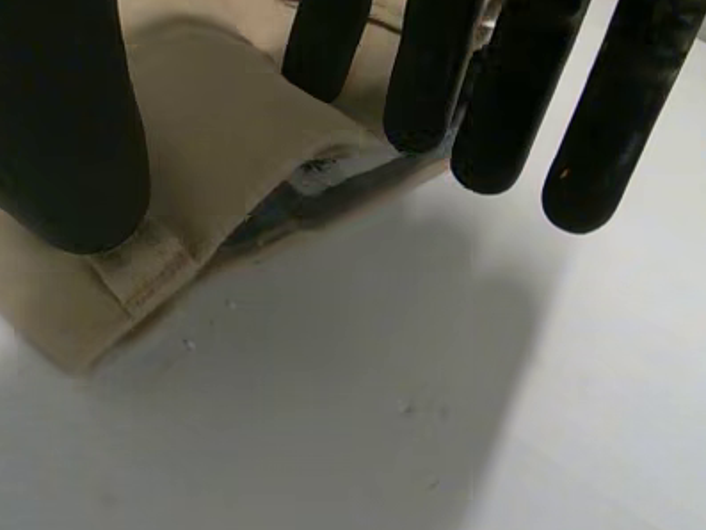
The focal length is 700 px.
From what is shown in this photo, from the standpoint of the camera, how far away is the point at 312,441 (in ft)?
0.394

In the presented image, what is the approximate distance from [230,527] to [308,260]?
61 millimetres

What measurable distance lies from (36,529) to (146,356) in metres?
0.032

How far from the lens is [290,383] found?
12.6cm

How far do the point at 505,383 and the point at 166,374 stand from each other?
72 millimetres

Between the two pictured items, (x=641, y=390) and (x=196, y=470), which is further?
(x=641, y=390)

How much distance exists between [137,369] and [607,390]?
0.107 m

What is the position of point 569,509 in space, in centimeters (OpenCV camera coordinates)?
(4.1, 4.6, 13.4)

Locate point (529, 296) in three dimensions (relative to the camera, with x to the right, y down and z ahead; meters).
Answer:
(0.044, 0.008, 0.177)

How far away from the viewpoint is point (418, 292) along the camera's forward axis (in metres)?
0.159

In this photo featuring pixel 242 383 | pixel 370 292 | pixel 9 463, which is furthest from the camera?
pixel 370 292

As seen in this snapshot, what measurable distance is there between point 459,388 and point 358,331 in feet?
0.078

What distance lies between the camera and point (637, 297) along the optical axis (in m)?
0.197

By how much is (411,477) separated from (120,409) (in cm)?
5.1

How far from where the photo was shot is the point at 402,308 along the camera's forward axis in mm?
153

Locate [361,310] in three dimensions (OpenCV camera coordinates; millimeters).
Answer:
(2, 9, 147)

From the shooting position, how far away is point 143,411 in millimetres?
110

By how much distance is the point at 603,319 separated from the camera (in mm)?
183

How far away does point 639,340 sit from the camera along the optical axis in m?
0.183

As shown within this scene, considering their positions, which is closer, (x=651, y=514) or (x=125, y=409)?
(x=125, y=409)

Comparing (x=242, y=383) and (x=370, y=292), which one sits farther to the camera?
(x=370, y=292)

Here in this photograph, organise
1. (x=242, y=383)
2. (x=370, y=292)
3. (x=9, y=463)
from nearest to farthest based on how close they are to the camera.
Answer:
(x=9, y=463) → (x=242, y=383) → (x=370, y=292)

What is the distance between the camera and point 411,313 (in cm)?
15.4
